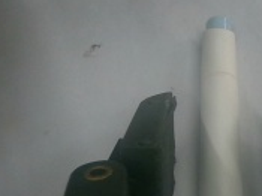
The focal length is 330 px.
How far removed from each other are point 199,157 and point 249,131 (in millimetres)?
22

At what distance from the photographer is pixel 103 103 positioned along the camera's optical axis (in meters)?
0.123

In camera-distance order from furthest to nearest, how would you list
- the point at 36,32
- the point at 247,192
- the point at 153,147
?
the point at 36,32 → the point at 247,192 → the point at 153,147

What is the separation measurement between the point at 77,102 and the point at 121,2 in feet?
0.173

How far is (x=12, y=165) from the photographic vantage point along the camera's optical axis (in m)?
0.116

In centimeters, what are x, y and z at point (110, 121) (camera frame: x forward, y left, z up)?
(11.8, 0.7, -0.9)

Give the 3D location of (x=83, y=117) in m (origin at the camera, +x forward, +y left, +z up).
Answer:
(0.121, 0.016, -0.007)

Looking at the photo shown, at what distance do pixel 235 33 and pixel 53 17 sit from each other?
77 millimetres

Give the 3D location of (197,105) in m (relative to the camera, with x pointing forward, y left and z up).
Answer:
(0.116, -0.024, -0.003)

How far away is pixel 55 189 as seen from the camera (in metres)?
0.108

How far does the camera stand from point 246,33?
13.1cm

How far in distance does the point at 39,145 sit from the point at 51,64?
3.4 centimetres

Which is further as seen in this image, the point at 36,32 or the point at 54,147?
the point at 36,32

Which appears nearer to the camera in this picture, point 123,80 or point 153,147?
point 153,147

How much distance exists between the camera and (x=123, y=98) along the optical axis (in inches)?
4.84

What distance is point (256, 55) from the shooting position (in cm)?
12.4

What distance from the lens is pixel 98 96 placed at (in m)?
0.125

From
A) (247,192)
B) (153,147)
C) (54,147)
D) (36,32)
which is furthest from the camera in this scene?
(36,32)

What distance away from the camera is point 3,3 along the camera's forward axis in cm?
15.9

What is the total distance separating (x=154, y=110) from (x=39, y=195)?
0.159 ft

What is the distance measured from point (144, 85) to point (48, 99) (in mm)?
35

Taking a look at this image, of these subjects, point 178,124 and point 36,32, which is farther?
point 36,32

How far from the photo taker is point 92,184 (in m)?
0.067
